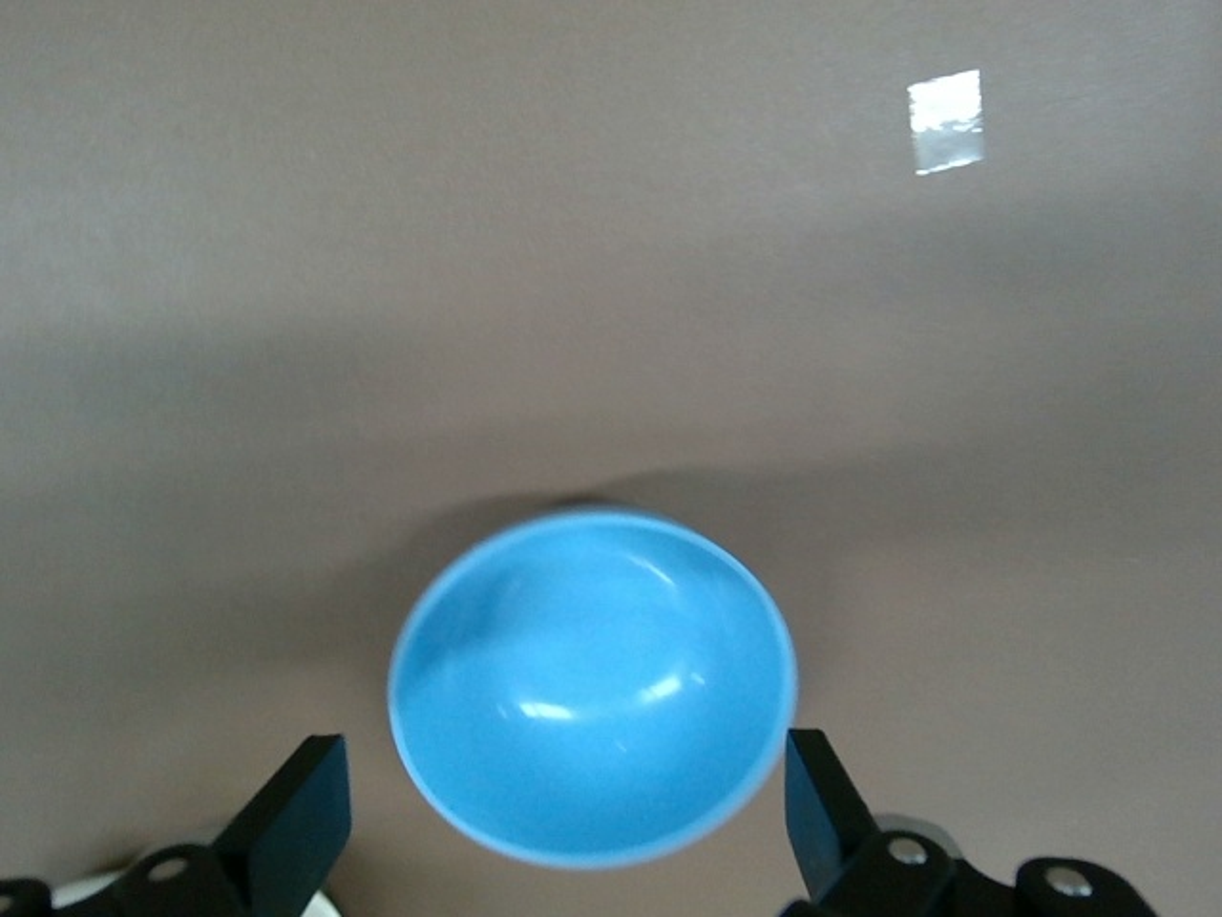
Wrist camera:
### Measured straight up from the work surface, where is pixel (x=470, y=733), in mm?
Its height is 33 mm.

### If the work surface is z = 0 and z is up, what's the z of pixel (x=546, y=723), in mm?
Its height is 15 mm.

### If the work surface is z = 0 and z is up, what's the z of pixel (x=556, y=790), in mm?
Its height is 34 mm.

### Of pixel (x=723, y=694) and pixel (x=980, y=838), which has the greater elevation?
Pixel (x=723, y=694) is higher.

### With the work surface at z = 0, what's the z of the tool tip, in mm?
I'd estimate 126 mm.

